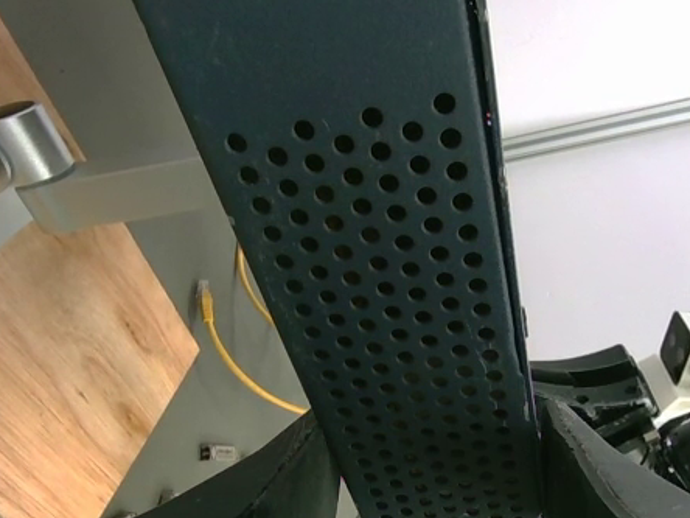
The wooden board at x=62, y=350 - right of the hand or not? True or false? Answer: False.
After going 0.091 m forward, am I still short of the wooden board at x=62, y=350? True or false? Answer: True.
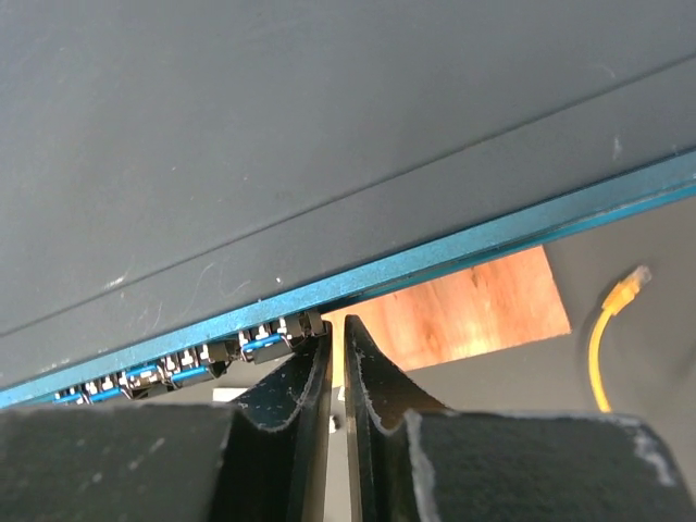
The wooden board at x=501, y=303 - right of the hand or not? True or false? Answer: True.
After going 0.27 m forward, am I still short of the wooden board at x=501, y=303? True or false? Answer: False.
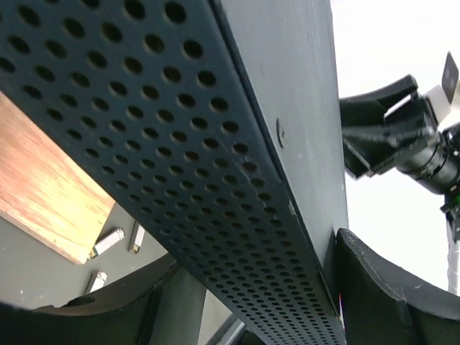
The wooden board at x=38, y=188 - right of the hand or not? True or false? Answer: False.
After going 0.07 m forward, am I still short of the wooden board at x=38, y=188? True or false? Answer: True.
